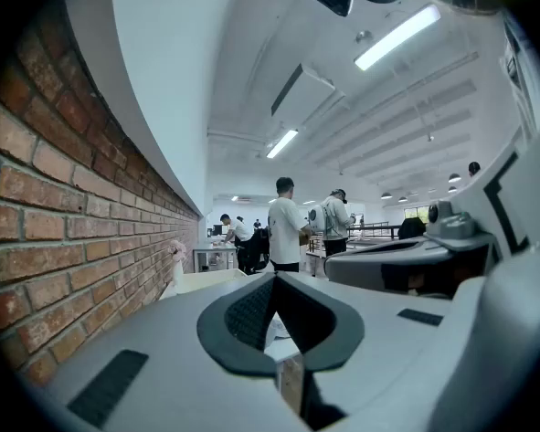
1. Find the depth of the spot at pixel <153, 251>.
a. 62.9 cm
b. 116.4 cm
a. 62.9 cm
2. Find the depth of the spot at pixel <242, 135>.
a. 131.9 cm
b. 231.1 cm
b. 231.1 cm
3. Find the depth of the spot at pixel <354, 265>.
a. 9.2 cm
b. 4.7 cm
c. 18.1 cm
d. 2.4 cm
a. 9.2 cm
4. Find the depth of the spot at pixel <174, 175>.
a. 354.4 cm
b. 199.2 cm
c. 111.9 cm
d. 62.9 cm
d. 62.9 cm
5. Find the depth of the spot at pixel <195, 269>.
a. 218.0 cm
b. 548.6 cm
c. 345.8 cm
a. 218.0 cm
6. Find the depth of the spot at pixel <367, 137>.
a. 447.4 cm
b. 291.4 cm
b. 291.4 cm
